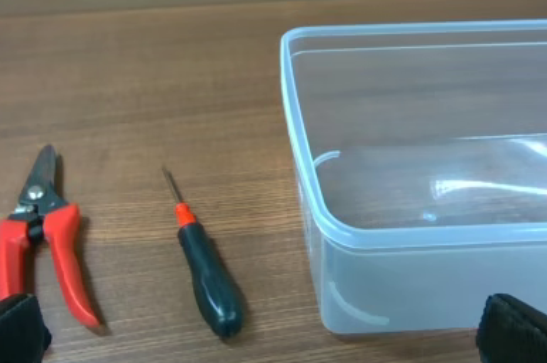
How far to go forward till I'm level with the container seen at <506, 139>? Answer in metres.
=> 0.273 metres
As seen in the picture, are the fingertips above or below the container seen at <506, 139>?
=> Below
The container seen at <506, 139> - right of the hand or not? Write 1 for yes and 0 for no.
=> 1
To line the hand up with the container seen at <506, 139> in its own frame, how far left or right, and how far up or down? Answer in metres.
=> Right: 0.198 metres; down: 0.084 metres
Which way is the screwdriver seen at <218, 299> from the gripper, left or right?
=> Left
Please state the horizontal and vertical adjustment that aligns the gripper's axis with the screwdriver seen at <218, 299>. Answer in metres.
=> Left: 0.025 metres; down: 0.107 metres
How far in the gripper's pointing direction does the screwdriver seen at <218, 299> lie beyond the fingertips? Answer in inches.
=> 4.6 inches
